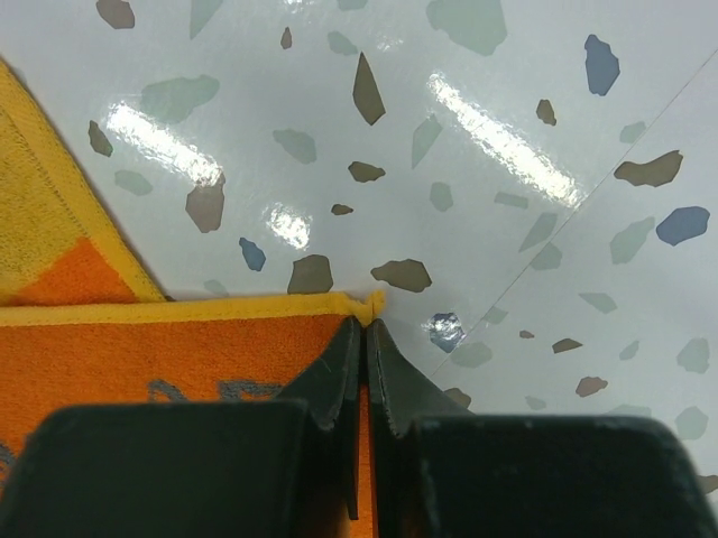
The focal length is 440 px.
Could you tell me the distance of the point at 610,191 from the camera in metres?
0.133

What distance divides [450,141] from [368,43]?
0.116 ft

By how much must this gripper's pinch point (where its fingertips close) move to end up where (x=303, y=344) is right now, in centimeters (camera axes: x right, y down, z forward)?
(-2.0, 0.5, 0.0)

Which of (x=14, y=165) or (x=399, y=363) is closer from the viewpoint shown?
(x=399, y=363)

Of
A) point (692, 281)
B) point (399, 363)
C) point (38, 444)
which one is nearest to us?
point (38, 444)

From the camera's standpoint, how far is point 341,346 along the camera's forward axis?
0.113m

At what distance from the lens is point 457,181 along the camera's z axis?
0.436 ft

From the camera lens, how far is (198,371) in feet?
0.498

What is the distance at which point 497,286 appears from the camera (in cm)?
14.5

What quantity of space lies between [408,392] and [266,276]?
0.078m

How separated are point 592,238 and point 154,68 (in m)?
0.140

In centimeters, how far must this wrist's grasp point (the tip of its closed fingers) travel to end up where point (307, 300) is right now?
2.1

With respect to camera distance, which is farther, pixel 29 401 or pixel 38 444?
pixel 29 401

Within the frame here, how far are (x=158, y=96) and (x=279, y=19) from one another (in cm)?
4.1

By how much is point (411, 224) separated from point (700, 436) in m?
0.141

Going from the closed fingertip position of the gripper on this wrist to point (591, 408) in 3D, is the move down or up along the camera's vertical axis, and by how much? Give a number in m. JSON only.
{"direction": "down", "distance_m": 0.032}

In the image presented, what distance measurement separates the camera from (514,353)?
0.155 metres

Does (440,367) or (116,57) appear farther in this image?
(440,367)

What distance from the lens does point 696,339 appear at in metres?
0.152

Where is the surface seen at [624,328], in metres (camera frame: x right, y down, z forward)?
(0.088, 0.018, 0.151)

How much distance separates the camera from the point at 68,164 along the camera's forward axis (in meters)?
0.131

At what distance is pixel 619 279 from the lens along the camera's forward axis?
0.144m

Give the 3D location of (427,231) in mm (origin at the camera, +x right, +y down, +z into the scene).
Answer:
(19, -14, 139)

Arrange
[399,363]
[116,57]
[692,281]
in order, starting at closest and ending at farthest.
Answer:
[399,363] < [116,57] < [692,281]

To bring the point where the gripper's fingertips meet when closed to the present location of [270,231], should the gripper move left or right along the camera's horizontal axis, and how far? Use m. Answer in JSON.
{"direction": "left", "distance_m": 0.029}

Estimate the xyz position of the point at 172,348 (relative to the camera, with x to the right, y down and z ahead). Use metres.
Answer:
(-0.066, 0.025, 0.149)
